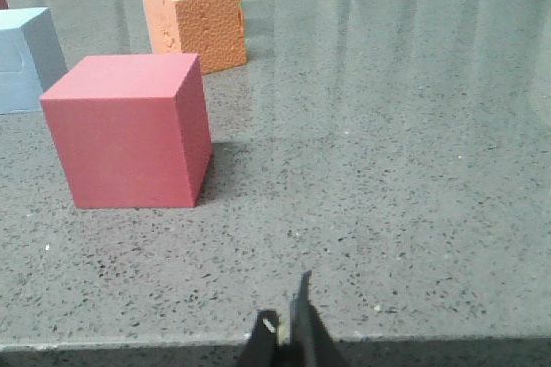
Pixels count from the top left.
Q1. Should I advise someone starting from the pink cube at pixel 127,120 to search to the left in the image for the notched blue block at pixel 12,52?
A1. yes

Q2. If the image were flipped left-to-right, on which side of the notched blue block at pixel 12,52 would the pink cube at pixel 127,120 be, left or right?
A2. left

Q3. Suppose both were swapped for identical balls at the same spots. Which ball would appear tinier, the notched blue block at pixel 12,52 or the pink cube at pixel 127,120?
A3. the notched blue block

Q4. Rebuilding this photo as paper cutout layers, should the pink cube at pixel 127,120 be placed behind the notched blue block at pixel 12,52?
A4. no

